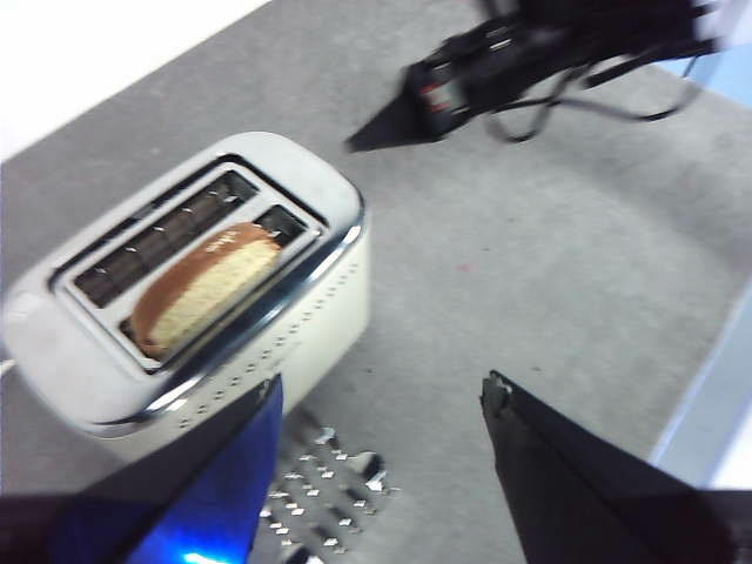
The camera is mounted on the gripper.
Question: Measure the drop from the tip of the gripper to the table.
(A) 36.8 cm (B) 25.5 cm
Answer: (A) 36.8 cm

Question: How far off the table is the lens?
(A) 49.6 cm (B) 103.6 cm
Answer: (A) 49.6 cm

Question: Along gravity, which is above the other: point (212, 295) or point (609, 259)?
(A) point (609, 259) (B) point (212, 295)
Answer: (B) point (212, 295)

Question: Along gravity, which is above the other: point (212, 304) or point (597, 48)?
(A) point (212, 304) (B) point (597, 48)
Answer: (B) point (597, 48)

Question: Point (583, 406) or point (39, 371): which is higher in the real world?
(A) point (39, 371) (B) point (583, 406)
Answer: (A) point (39, 371)

